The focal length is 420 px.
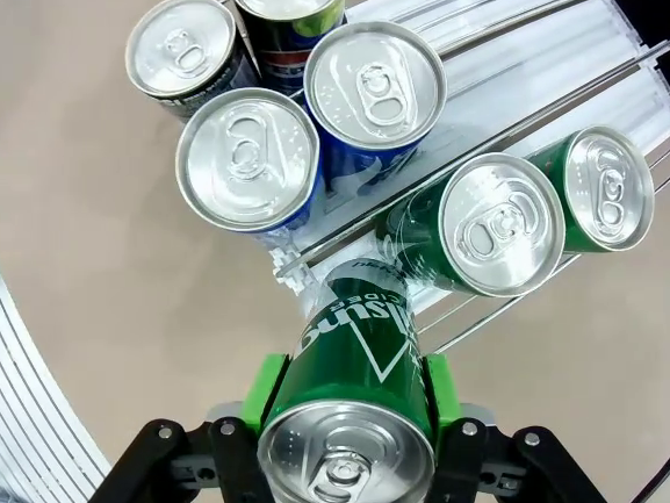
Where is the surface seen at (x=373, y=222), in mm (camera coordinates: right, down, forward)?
(26, -19, 279)

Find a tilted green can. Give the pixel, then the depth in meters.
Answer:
(355, 347), 0.117 meters

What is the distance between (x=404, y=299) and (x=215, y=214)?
0.288 ft

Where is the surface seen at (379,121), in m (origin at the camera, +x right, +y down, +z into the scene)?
(0.015, -0.046, 0.142)

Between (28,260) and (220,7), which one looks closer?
(220,7)

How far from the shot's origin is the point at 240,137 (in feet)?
0.466

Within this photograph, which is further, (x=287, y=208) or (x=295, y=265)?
(x=295, y=265)

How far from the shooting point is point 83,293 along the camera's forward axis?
28.6cm

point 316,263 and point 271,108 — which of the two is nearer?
point 271,108

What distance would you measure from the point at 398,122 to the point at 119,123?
0.798ft

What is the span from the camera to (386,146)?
14.2cm

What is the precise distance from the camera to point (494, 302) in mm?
284

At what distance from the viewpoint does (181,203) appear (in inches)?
11.22

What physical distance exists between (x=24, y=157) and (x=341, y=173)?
0.291 meters

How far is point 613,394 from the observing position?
284 mm

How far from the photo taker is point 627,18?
0.273m

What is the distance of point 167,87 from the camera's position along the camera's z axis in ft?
0.523

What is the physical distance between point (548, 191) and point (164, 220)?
0.248 meters
